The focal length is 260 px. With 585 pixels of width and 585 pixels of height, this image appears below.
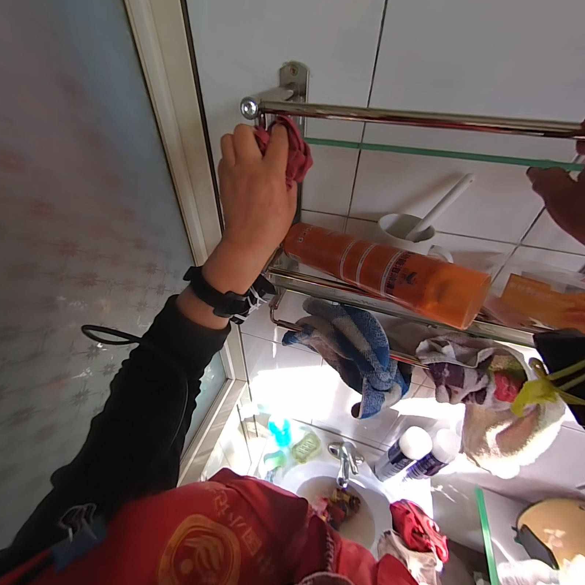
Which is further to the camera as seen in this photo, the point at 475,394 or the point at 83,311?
the point at 475,394

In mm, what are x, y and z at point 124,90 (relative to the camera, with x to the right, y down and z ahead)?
(-227, -272, 344)

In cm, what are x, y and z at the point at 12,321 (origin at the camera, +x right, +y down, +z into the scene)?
(-30.6, 3.2, 27.9)

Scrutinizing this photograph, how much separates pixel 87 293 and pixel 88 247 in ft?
0.20

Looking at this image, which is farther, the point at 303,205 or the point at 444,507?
the point at 444,507

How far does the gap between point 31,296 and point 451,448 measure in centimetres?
85.0

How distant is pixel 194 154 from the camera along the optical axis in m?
0.43

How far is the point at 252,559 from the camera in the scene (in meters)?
0.20

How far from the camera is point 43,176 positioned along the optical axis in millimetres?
284

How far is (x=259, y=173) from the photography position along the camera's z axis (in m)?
0.24

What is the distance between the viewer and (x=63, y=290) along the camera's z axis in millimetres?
321

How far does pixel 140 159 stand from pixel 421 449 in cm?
85.6

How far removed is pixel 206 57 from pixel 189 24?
0.04 m

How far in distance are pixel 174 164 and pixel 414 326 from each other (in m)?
0.53

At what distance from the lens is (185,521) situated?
0.20 meters

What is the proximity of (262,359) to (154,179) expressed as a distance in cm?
103.2

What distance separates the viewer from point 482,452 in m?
0.47

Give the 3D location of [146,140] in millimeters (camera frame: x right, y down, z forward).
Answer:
(-225, -234, 394)

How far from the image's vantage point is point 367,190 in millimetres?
403

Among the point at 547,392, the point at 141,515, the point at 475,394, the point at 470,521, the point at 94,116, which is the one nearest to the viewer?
the point at 141,515

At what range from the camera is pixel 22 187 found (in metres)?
0.27

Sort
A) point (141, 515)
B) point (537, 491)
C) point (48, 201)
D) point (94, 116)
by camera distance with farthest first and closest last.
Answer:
1. point (537, 491)
2. point (94, 116)
3. point (48, 201)
4. point (141, 515)

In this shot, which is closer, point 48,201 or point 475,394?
point 48,201
